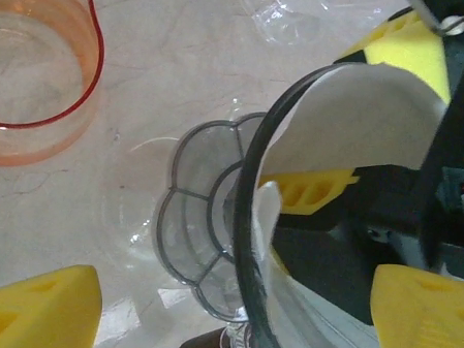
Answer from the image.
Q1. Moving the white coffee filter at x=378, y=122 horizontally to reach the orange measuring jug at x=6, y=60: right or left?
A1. left

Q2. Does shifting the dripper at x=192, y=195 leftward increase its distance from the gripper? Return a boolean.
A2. true

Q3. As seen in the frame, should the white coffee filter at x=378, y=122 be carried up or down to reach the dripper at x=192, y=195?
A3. down

